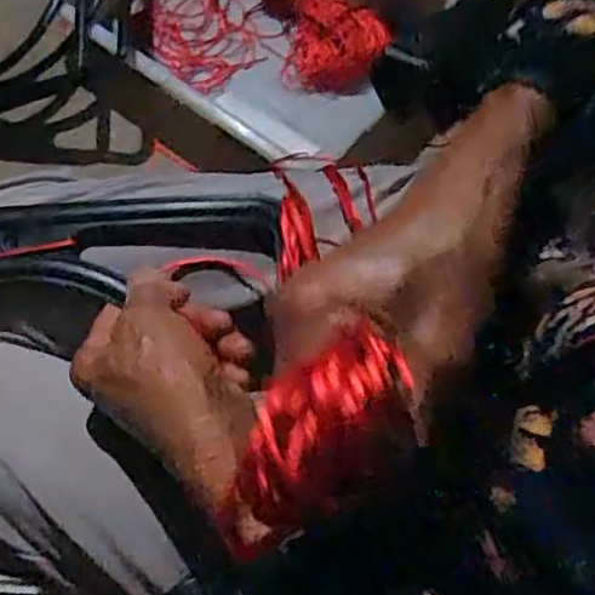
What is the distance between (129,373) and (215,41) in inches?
27.54

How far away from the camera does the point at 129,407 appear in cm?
32.8

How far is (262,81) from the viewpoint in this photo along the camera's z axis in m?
0.896

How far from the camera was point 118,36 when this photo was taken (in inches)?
33.61

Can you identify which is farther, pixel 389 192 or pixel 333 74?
pixel 333 74

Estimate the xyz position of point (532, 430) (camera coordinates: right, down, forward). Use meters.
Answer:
(0.093, 0.053, 0.307)

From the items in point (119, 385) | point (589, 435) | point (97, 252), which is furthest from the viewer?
point (97, 252)

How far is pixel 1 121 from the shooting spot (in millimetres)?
868

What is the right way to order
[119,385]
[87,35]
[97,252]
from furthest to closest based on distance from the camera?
1. [87,35]
2. [97,252]
3. [119,385]

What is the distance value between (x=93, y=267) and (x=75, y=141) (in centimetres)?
54.9

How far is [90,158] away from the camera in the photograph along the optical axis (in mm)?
897

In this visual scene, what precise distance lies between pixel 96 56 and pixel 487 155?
0.690 m

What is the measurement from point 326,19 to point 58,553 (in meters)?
0.724

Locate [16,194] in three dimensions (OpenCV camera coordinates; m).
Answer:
(-0.348, -0.128, 0.888)

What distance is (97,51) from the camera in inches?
33.78

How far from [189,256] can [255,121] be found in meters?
0.467

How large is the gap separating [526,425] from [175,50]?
2.460 ft

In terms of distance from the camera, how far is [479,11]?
0.857 metres

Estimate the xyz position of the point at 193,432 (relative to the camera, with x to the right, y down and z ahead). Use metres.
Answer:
(-0.043, 0.055, 0.305)

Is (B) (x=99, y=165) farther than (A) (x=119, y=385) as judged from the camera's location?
Yes

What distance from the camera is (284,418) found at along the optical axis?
0.224 meters

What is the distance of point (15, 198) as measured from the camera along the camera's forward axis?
2.926 feet
